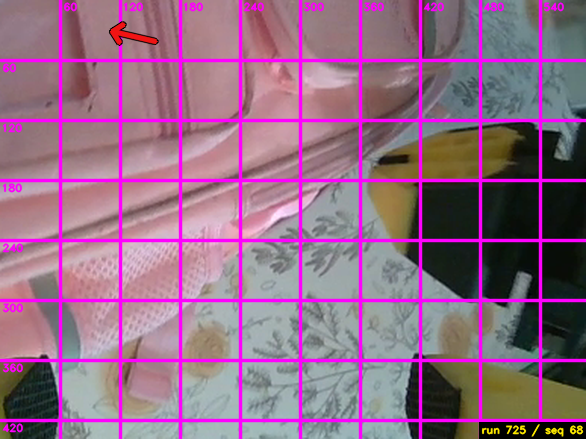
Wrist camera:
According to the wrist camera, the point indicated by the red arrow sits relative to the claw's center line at 3.1 cm up.
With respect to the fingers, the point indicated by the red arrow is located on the left.
